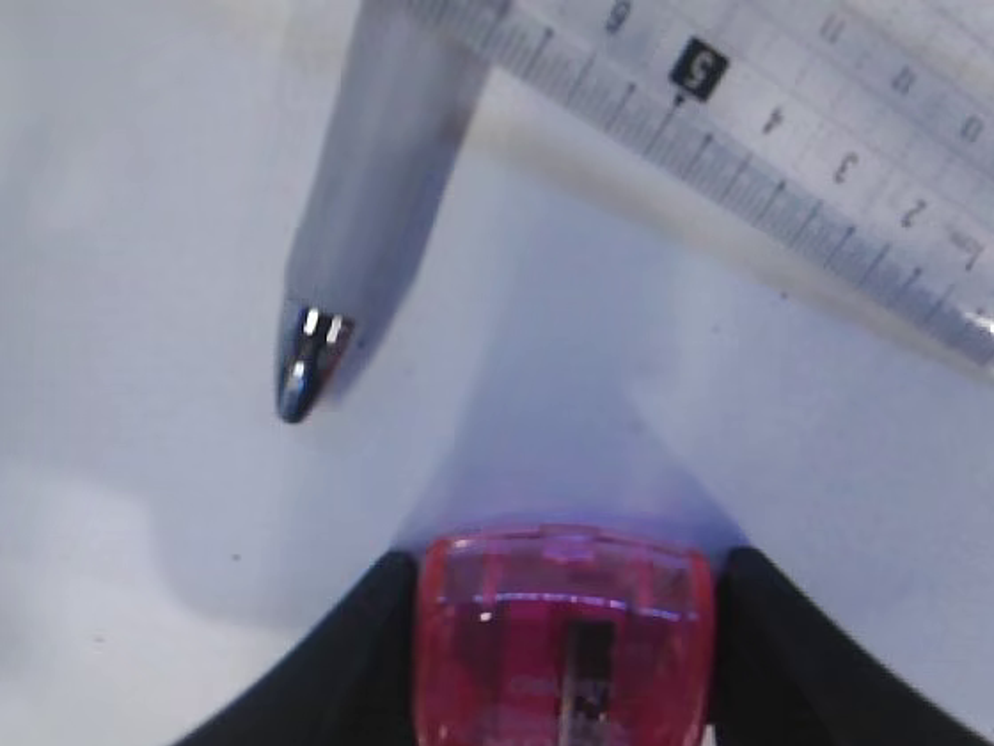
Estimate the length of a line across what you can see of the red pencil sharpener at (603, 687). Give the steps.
Real size: about 3.5 cm
Opposite edges: (414, 687), (709, 687)
Apparent size = 709 - 414 = 295 px
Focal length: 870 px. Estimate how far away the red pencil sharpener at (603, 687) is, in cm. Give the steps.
Depth = focal length * real size / apparent size = 870 * 3.5 / 295 = 10.3 cm
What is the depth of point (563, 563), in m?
0.10
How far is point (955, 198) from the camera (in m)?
0.10
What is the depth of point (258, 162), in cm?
10.1
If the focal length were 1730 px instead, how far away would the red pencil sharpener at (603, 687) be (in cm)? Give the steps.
Depth = focal length * real size / apparent size = 1730 * 3.5 / 295 = 20.5 cm
